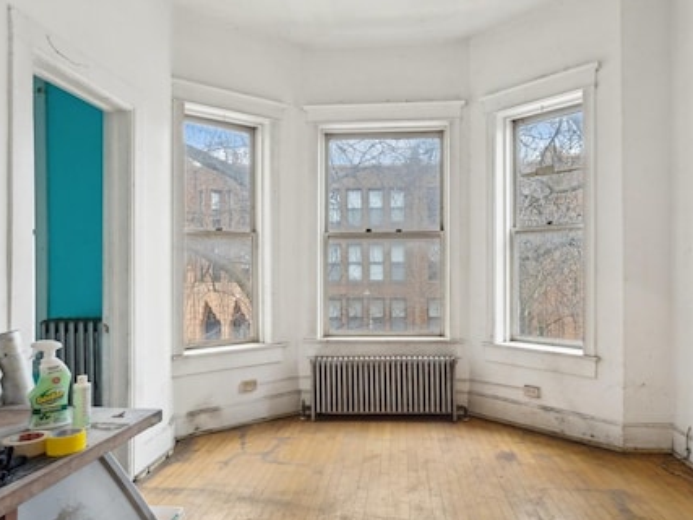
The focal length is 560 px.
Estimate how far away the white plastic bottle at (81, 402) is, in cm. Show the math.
Edge pixels: (81, 374), (81, 428)
Physical span ~ 17.0 cm
Span in pixels = 428 - 374 = 54 px
Depth = focal length * physical span / span in pixels = 560 * 17.0 / 54 = 176.3 cm
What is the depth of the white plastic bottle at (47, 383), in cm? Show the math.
Edge pixels: (53, 340), (48, 428)
Physical span ~ 28.0 cm
Span in pixels = sqrt((53 - 48)**2 + (428 - 340)**2) = 88 px
Depth = focal length * physical span / span in pixels = 560 * 28.0 / 88 = 178.2 cm
